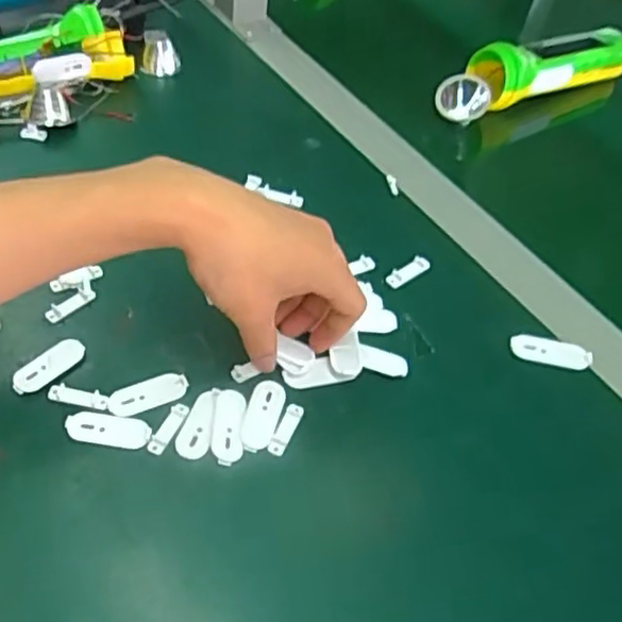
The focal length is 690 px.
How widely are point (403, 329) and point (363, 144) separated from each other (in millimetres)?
202

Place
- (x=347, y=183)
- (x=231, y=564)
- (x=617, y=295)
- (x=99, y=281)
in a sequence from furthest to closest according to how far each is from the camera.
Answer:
1. (x=617, y=295)
2. (x=347, y=183)
3. (x=99, y=281)
4. (x=231, y=564)

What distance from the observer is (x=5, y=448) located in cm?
37.4

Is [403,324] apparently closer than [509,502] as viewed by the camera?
No

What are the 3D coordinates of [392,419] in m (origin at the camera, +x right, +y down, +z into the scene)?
(0.049, 0.067, 0.422)

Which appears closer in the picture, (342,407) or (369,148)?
(342,407)

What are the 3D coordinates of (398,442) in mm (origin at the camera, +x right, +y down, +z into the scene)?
(51, 79, 410)

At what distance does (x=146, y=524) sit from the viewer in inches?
13.97

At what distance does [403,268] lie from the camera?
1.675ft

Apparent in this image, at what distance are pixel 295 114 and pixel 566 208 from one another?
10.62 inches

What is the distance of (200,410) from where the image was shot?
0.408 metres

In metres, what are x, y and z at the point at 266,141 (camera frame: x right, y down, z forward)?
(-0.041, -0.143, 0.614)

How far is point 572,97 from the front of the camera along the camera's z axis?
0.737m

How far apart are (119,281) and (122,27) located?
0.303 metres

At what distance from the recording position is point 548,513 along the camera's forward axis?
387 millimetres

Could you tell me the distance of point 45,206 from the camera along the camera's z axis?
12.98 inches

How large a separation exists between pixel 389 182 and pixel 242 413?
0.838 ft

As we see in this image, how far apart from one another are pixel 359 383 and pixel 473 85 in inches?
13.18

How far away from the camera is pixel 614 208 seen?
2.214 ft

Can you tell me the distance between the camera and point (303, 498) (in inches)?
14.94

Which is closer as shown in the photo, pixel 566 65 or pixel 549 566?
pixel 549 566

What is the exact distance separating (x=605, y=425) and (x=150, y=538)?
284 mm

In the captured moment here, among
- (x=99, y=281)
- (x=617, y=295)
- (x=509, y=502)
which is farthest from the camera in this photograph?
(x=617, y=295)
